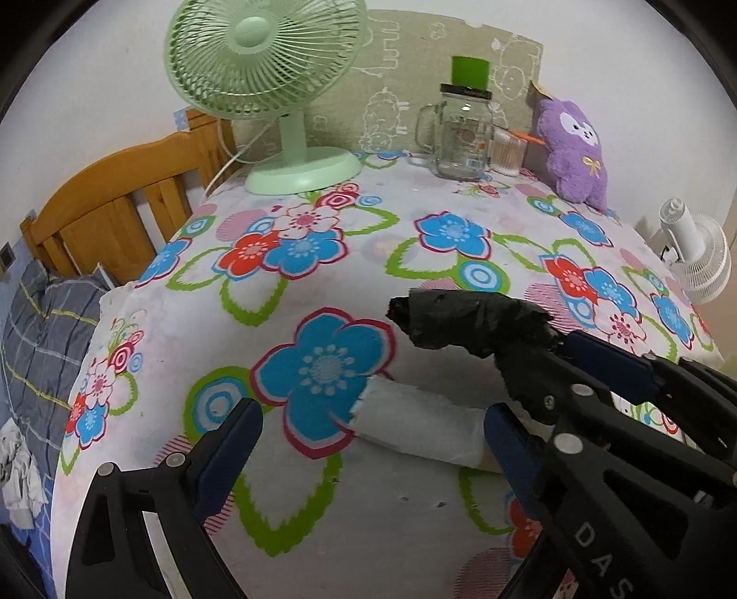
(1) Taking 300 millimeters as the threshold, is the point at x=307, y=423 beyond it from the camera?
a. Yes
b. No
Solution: b
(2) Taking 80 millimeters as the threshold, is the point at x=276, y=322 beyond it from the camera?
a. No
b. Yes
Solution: b
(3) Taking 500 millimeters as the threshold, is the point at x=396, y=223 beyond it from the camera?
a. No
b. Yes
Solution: a
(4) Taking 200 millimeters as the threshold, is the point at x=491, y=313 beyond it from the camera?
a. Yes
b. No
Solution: b
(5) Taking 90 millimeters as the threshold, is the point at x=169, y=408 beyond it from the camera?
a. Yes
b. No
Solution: a
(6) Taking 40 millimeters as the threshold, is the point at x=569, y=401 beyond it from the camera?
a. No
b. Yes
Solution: b
